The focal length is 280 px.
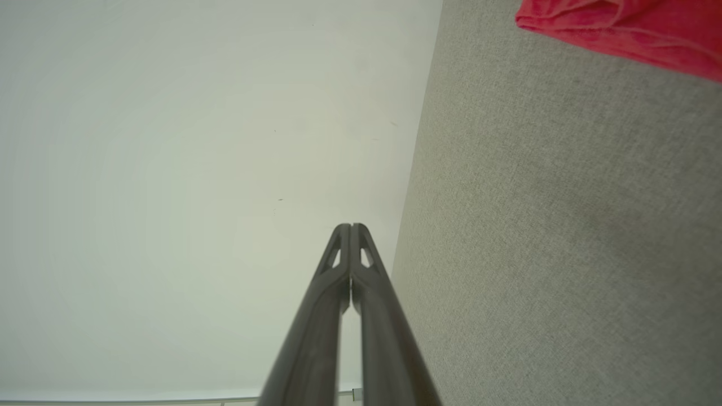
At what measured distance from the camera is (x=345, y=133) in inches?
21.01

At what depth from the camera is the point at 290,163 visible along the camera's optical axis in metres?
0.547

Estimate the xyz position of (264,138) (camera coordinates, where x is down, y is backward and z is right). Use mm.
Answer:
(-119, -520, -180)

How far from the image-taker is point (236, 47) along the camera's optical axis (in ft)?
1.476

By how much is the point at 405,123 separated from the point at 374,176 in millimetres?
123

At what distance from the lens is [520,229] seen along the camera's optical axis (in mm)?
181

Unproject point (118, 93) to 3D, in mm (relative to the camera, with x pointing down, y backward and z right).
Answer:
(-186, -458, -415)

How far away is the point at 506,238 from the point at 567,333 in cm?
6.8

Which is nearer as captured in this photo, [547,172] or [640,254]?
[640,254]

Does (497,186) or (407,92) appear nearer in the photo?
(497,186)

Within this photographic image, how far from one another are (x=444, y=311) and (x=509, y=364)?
0.107 metres

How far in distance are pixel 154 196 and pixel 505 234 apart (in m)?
0.622

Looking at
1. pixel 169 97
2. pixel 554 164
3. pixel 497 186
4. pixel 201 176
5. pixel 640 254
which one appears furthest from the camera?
pixel 201 176

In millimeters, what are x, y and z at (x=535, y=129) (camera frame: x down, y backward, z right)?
(-44, -167, 107)

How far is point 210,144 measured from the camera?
514 mm

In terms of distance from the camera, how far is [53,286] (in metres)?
0.603

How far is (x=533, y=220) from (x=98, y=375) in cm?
114.5

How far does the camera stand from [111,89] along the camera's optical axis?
45.4cm

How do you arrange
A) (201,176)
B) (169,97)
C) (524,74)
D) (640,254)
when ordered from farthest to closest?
1. (201,176)
2. (169,97)
3. (524,74)
4. (640,254)

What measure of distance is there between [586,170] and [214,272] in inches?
27.73

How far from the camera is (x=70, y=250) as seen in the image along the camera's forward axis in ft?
1.868

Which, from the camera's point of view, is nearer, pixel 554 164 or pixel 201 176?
pixel 554 164

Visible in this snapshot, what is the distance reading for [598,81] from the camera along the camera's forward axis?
0.127 m
